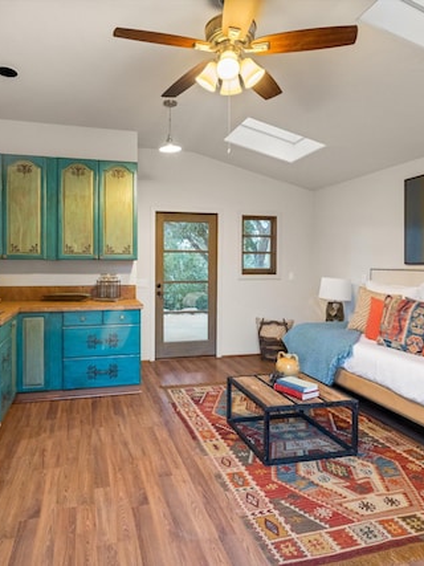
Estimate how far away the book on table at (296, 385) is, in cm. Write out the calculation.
Edges: (278, 378), (317, 390)
Real size ~ 28.2 cm
Size in pixels = sqrt((317 - 278)**2 + (390 - 378)**2) = 41 px
Focal length ~ 380 px
Depth = focal length * real size / size in pixels = 380 * 28.2 / 41 = 261.4 cm
